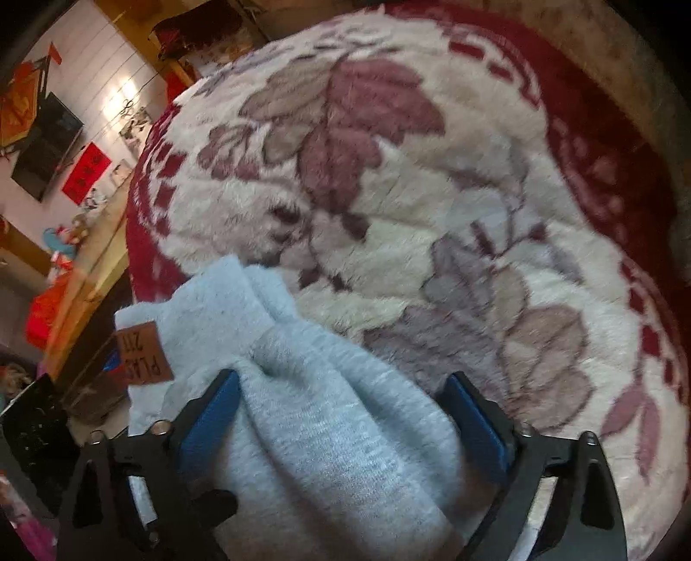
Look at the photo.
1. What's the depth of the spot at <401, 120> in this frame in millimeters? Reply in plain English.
142 mm, roughly.
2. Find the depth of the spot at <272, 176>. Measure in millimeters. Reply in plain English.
Depth: 157 mm.
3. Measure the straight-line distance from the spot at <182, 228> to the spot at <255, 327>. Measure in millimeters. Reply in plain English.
About 113 mm, straight-line.
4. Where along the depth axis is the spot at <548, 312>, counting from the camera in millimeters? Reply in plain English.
120 mm.
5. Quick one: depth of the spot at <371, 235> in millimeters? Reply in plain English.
Roughly 167 mm from the viewpoint.
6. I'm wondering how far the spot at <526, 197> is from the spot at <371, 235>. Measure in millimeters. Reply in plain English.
Straight line: 118 mm.
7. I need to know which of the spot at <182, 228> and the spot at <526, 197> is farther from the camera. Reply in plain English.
Probably the spot at <182, 228>.
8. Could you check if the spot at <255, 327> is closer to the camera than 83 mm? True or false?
false
